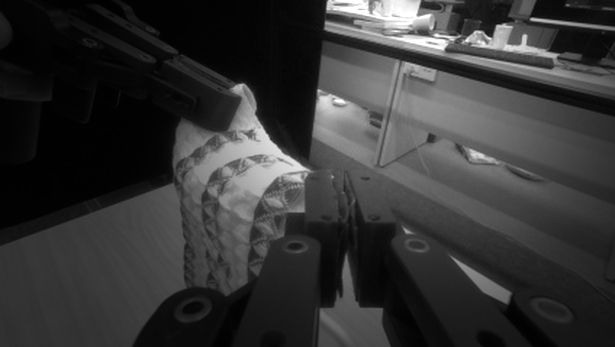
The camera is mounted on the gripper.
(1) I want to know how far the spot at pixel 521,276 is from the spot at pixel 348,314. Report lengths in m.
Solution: ~1.216 m
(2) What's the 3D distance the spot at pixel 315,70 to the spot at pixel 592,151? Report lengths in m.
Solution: ~1.167 m
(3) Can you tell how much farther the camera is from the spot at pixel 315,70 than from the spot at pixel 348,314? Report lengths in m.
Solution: ~1.087 m
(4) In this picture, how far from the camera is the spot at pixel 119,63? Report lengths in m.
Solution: ~0.144 m
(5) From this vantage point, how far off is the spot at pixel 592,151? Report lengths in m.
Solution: ~1.199 m
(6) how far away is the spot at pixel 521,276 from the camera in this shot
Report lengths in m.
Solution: ~1.275 m
